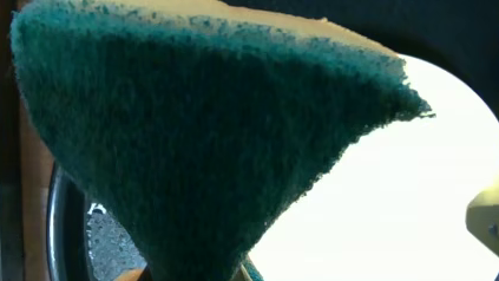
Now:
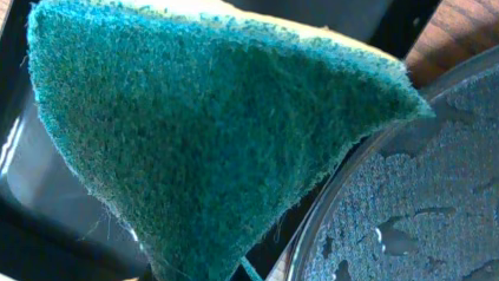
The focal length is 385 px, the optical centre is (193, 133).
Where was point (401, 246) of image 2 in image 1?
hidden
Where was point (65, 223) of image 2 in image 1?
out of view
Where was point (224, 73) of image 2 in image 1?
moved
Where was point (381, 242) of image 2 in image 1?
hidden
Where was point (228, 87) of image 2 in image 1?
moved
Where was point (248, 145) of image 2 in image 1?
moved
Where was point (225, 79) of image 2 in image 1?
moved
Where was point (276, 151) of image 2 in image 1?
on the gripper
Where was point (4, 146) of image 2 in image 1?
out of view
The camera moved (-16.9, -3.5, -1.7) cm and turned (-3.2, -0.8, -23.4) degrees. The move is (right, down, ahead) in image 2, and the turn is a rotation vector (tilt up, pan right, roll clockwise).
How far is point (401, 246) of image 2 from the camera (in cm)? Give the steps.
Same point in image 1: hidden, so can't triangulate
Estimated depth ≈ 25.1 cm
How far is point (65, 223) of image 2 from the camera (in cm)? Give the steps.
Same point in image 1: out of view, so can't triangulate
Estimated depth ≈ 26.3 cm
